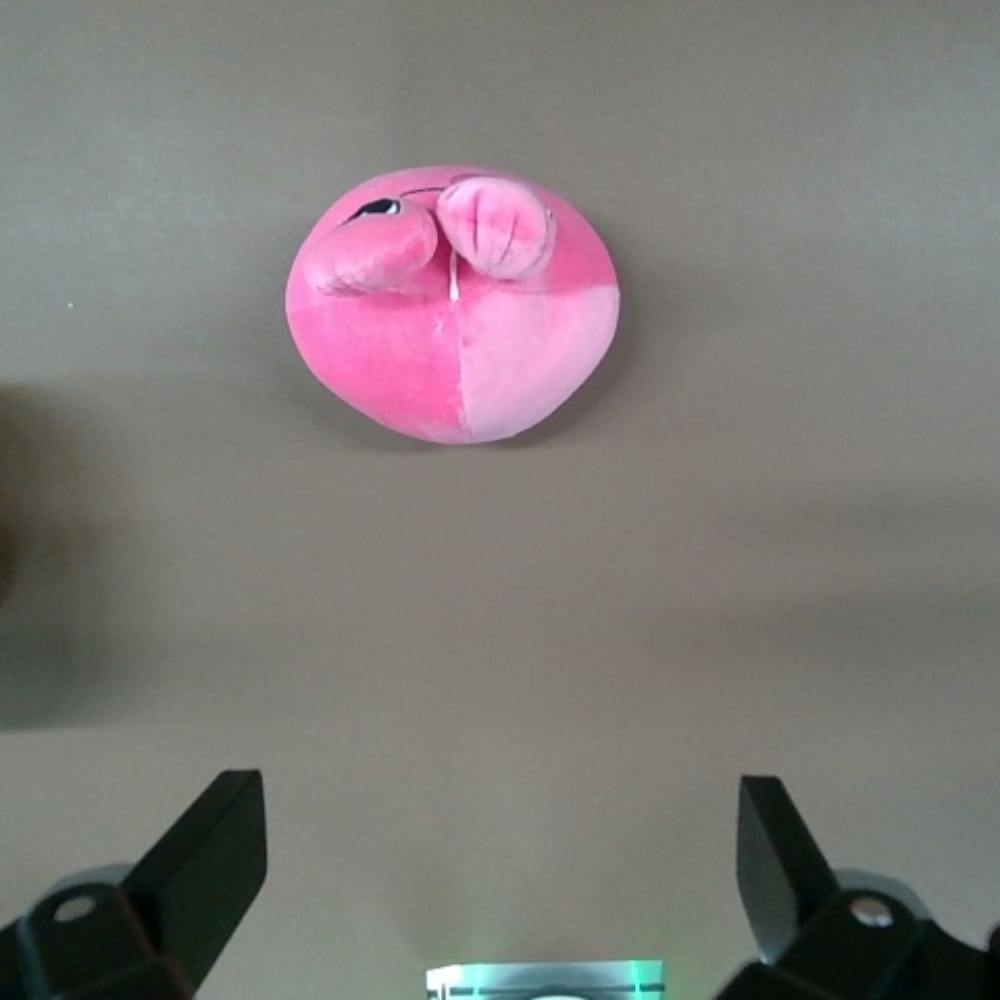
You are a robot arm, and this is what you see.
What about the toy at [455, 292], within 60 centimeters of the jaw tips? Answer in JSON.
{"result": true}
